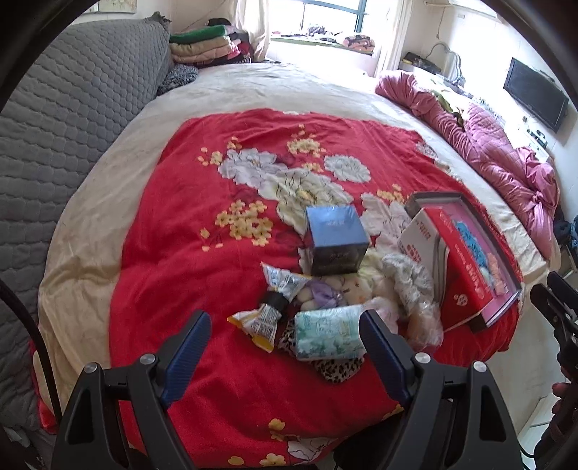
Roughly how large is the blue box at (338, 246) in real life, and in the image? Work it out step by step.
True size ≈ 10.0 cm
Endpoints: (335, 205), (341, 274)
Apparent size = √((341 - 335)² + (274 - 205)²) = 69 px
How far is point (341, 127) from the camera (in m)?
0.582
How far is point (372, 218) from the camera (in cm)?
37.7
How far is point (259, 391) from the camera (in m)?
0.208
